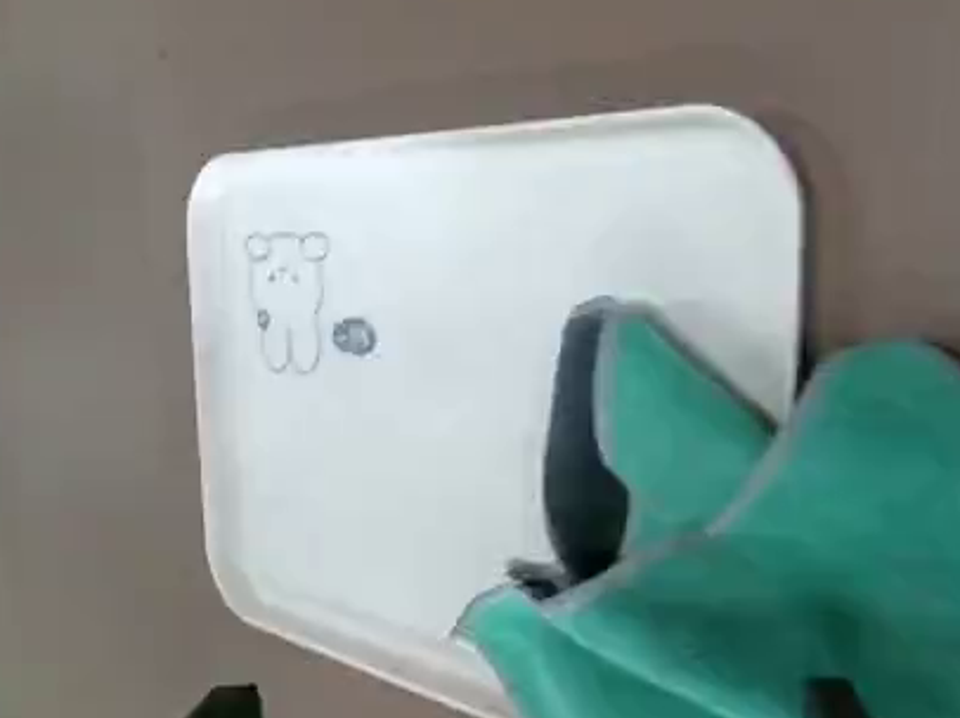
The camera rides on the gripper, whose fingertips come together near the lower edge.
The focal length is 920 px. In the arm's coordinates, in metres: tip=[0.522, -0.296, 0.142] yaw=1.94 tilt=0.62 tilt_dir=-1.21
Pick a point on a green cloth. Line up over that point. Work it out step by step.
Green cloth: pixel (802, 553)
Spot straight below the gripper: (801, 530)
Error right in the picture ~ 0.001 m
Error up in the picture ~ -0.006 m
Picture right, in the arm's axes = (cos(yaw), sin(yaw)) = (cos(1.94), sin(1.94)) = (-0.361, 0.933)
Picture up, in the arm's axes = (-sin(yaw), cos(yaw)) = (-0.933, -0.361)
Move = error right * picture right + error up * picture up = 0.001 * (-0.361, 0.933) + (-0.006) * (-0.933, -0.361) = (0.005, 0.003) m
Target = tip + move = (0.522, -0.296) + (0.005, 0.003) = (0.527, -0.293) m
Distance to move = sqrt(0.005**2 + 0.003**2) = 0.006 m
Lined up to begin with (within 0.02 m)? 0.006 < 0.02, so yes
